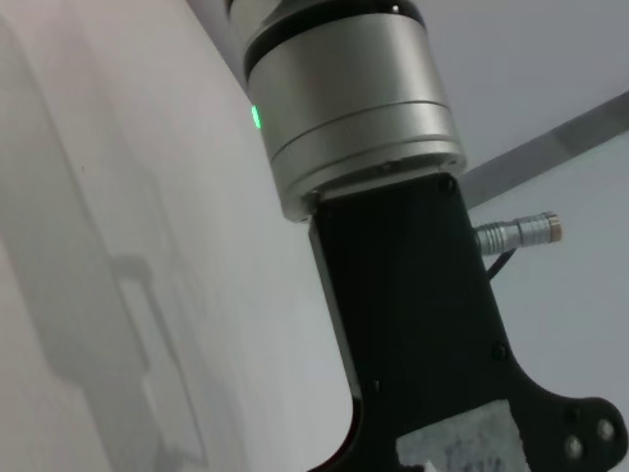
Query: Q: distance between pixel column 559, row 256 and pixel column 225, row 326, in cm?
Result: 68.1cm.
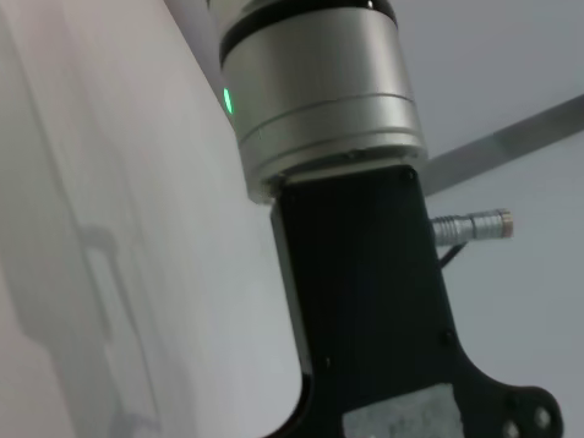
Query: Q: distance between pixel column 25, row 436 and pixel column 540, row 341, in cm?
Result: 80.0cm.
